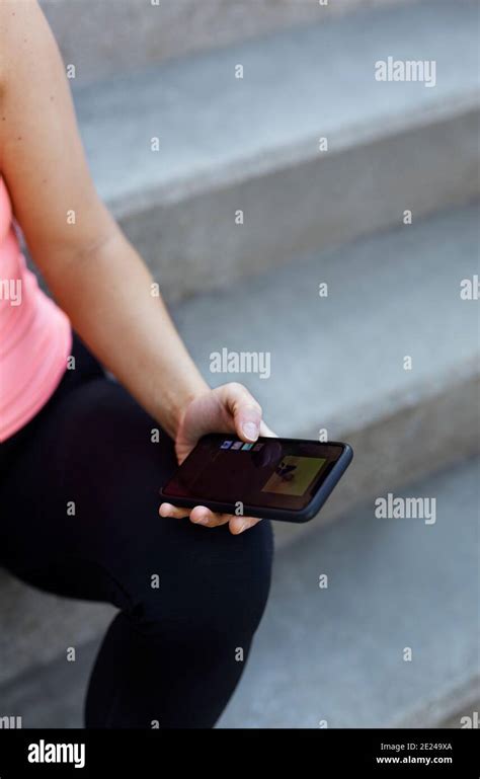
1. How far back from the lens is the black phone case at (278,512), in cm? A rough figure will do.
109 cm
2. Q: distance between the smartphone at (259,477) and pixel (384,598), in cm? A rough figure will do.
47 cm
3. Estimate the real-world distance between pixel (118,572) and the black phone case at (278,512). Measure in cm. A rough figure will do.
17 cm
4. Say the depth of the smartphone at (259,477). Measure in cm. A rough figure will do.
114 cm
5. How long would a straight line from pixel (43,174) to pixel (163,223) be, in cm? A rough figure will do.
37 cm
